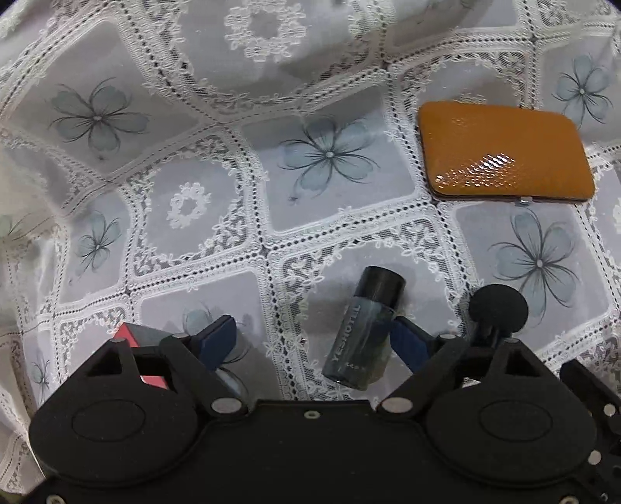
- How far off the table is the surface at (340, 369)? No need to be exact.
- approximately 1in
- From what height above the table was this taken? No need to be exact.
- approximately 7in
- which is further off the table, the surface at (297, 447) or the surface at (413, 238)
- the surface at (297, 447)
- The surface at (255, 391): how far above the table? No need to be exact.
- approximately 0in
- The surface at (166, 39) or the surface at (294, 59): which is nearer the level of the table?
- the surface at (294, 59)
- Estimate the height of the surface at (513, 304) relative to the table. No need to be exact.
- approximately 1in
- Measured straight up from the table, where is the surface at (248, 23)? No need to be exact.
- approximately 4in
